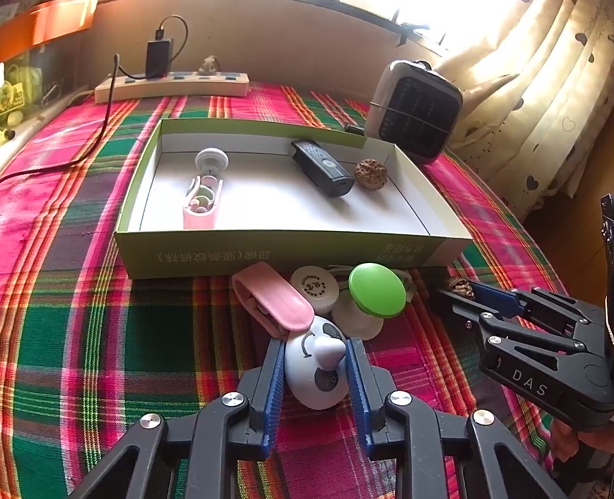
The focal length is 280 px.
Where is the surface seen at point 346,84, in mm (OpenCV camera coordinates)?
(85, -373, 539)

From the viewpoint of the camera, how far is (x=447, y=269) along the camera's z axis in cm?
21.5

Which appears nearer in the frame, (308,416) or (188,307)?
(308,416)

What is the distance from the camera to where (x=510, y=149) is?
601mm

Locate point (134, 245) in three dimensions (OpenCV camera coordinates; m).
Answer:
(-0.082, -0.004, 0.113)

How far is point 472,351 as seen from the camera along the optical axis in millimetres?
161

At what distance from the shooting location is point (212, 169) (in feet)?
0.647

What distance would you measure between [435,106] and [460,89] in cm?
34.2

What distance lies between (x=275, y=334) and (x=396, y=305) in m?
0.062

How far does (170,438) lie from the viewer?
0.058 metres

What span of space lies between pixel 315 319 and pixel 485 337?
0.297 feet

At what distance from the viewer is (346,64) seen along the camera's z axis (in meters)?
0.505

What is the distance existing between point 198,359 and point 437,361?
0.457 ft

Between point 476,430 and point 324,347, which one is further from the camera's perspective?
point 324,347

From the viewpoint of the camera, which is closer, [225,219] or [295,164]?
[225,219]

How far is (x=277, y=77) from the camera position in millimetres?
503

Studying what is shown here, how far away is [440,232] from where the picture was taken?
8.86 inches
